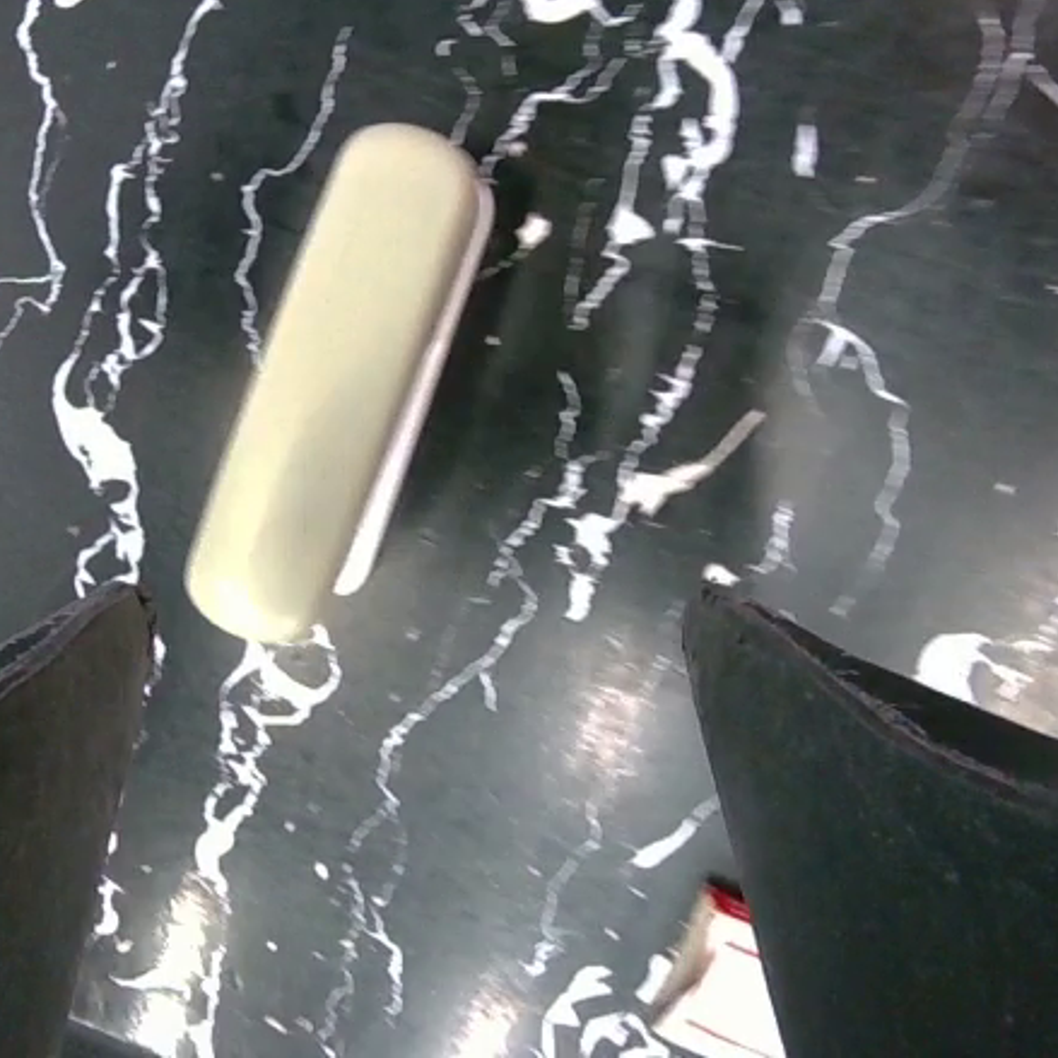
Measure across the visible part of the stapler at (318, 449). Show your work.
Real size ~ 10.3 cm
Edges: (250, 642), (431, 134)
Size in pixels = sqrt((431 - 250)**2 + (642 - 134)**2) = 539 px
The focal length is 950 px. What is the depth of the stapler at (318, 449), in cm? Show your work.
Depth = focal length * real size / size in pixels = 950 * 10.3 / 539 = 18.2 cm
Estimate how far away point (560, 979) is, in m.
0.251
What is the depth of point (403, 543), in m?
0.233
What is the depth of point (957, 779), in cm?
7.4
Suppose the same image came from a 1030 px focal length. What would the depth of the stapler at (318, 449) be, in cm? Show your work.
Depth = focal length * real size / size in pixels = 1030 * 10.3 / 539 = 19.7 cm
